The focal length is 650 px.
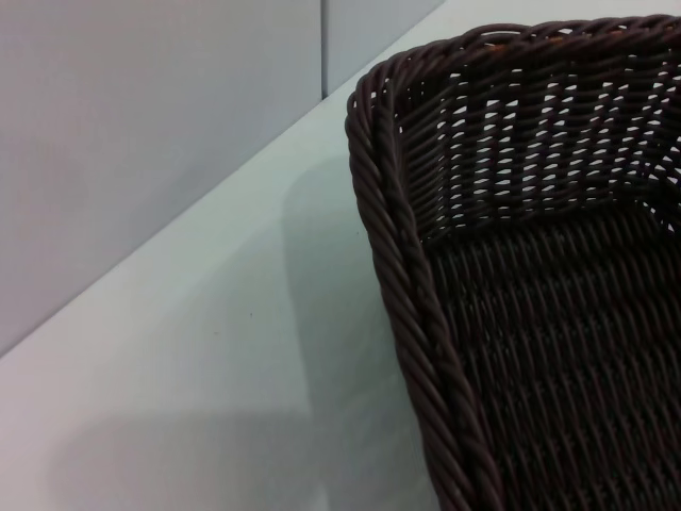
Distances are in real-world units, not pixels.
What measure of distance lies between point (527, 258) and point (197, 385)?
177 millimetres

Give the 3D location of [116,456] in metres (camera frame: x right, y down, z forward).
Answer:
(-0.093, 0.085, 0.282)

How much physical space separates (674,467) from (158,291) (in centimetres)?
25.0

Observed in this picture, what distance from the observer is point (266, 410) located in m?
0.293

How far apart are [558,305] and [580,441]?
6.7 cm

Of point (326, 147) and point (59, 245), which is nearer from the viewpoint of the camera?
point (59, 245)

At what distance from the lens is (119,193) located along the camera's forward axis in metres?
0.290

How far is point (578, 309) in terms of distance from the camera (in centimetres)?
32.3

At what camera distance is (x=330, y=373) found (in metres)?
0.303

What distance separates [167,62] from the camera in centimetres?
26.2

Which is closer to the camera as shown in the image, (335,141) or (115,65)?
(115,65)

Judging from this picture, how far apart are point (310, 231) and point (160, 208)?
0.077m

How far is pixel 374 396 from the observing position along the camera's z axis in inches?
11.75

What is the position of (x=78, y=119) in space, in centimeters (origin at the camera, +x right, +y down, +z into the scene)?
(-9.5, -5.2, 24.4)

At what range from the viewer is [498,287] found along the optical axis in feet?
1.079

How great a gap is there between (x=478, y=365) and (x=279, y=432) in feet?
0.322

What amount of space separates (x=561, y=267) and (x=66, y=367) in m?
0.246

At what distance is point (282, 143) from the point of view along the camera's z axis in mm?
369

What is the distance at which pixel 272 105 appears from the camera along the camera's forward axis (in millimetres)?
343

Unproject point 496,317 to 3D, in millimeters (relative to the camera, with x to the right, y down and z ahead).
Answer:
(80, 29, 321)
